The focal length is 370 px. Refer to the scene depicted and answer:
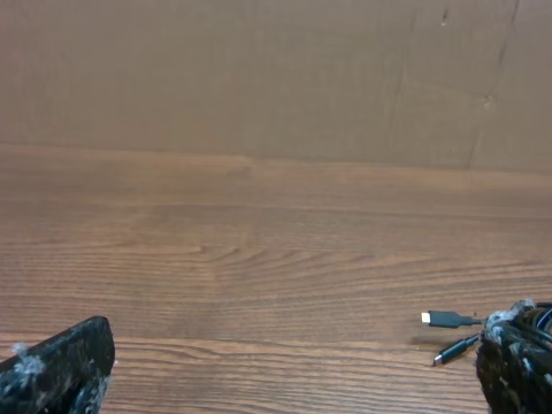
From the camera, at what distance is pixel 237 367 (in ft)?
0.917

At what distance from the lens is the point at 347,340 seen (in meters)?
0.301

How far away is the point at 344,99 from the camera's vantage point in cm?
56.9

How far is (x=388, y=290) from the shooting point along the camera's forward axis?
35.3 cm

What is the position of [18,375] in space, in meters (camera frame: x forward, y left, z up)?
(0.067, 0.044, -0.029)

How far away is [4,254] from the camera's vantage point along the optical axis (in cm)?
39.0

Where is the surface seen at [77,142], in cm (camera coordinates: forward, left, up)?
(62.5, 32.0, 10.5)

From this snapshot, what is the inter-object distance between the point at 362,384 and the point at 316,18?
1.524 ft

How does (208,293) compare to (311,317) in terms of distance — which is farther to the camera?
(208,293)

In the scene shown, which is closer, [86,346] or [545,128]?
[86,346]

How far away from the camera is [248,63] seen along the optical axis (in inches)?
21.67

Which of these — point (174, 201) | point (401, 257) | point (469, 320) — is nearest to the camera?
point (469, 320)

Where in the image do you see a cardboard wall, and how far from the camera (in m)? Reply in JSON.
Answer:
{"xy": [277, 69], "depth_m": 0.552}

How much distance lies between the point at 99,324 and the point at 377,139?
0.563 metres

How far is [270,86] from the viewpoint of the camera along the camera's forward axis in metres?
0.565

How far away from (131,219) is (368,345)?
1.003 feet

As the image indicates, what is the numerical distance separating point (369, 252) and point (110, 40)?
463 mm

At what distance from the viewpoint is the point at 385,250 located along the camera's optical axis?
1.341ft
